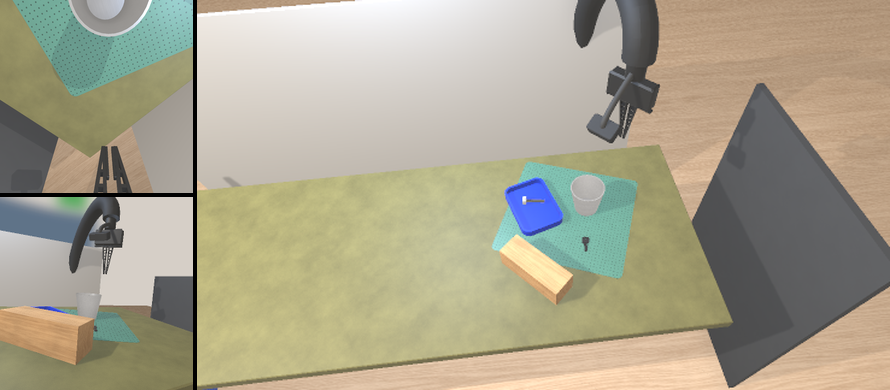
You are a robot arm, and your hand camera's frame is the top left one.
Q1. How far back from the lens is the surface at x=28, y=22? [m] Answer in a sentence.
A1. From where the picture was taken, the surface at x=28, y=22 is about 0.244 metres away.

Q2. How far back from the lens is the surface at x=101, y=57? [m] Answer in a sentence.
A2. From where the picture was taken, the surface at x=101, y=57 is about 0.270 metres away.

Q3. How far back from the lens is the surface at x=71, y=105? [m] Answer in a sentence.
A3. From where the picture was taken, the surface at x=71, y=105 is about 0.315 metres away.

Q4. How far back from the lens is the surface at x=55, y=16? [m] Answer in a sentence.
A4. From where the picture was taken, the surface at x=55, y=16 is about 0.240 metres away.

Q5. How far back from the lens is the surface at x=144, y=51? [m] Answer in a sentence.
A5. From where the picture was taken, the surface at x=144, y=51 is about 0.266 metres away.

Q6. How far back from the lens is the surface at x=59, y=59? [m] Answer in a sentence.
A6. From where the picture was taken, the surface at x=59, y=59 is about 0.271 metres away.

